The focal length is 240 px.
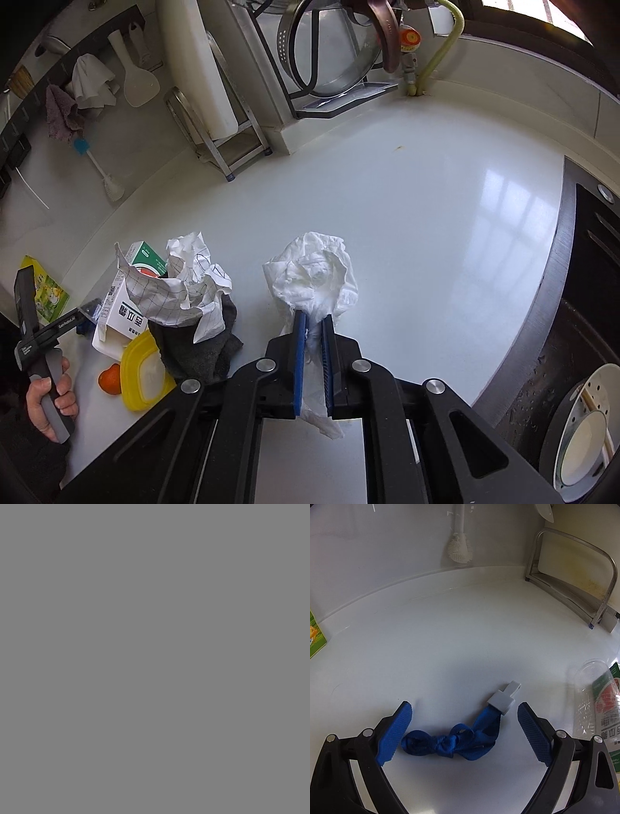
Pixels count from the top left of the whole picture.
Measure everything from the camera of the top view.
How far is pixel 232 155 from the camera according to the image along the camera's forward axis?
0.32m

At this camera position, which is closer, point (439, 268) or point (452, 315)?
point (452, 315)

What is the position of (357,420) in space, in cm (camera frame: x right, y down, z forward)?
(2.6, 8.7, 11.1)

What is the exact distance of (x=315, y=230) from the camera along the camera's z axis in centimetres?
20.7

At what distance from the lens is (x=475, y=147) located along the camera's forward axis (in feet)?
0.71

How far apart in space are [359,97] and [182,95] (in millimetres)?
230

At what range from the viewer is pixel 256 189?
0.917 feet

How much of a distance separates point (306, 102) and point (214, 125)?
0.13m

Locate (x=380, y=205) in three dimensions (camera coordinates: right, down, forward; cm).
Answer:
(6.1, -5.2, 20.1)

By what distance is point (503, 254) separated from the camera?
13.6 centimetres

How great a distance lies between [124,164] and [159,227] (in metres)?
0.22

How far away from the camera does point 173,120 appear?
1.226 ft

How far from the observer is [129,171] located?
371 millimetres

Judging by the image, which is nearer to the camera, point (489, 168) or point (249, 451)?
point (249, 451)

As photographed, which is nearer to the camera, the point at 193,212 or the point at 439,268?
the point at 439,268

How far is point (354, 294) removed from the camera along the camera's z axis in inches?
5.70

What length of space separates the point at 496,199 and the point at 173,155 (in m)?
0.57

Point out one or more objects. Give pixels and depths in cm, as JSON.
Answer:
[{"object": "crumpled tissue", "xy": [313, 272], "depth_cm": 13.9}]
